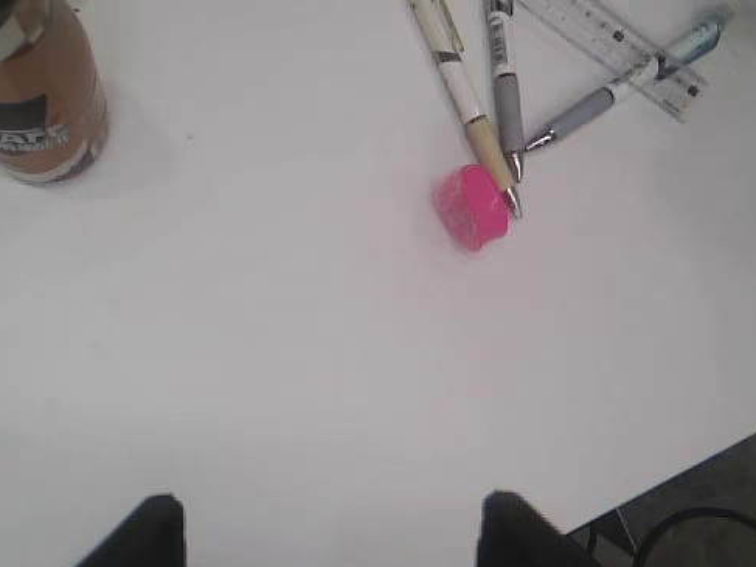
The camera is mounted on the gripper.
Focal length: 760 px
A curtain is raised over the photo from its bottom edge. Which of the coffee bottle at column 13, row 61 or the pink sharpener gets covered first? the pink sharpener
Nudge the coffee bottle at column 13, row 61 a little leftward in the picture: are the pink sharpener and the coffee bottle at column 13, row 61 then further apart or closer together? further apart
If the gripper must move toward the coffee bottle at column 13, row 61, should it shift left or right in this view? left
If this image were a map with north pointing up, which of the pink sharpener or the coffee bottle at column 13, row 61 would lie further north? the coffee bottle
